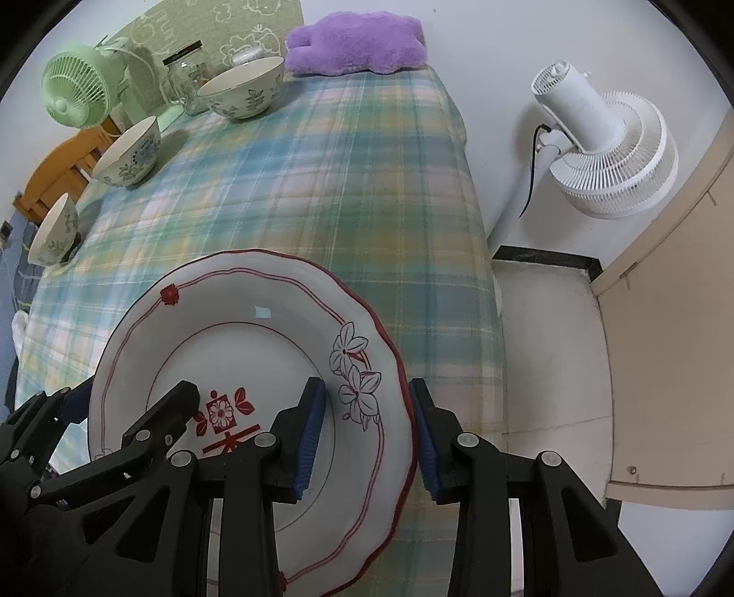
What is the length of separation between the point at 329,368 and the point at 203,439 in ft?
0.272

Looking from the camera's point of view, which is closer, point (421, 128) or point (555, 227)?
point (421, 128)

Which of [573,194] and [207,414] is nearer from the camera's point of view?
[207,414]

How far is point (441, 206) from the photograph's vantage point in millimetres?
210

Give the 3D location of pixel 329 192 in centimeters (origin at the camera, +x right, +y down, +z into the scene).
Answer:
(-3.1, -10.4, 22.5)

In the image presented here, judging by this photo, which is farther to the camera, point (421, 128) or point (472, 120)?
point (472, 120)

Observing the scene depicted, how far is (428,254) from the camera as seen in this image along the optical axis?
0.637ft

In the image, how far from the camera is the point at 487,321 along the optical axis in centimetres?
17.4

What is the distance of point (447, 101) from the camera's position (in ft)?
0.975

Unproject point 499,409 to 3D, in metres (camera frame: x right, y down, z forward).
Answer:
(0.085, 0.060, 0.156)

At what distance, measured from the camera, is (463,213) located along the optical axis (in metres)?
0.206

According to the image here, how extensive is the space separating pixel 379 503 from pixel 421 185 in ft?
0.745

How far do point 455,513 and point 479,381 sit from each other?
0.083 metres

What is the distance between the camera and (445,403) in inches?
6.16

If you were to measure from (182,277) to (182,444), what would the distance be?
0.096 m

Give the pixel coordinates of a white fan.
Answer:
[610,152]

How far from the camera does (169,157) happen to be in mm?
293

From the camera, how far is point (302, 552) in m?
0.090
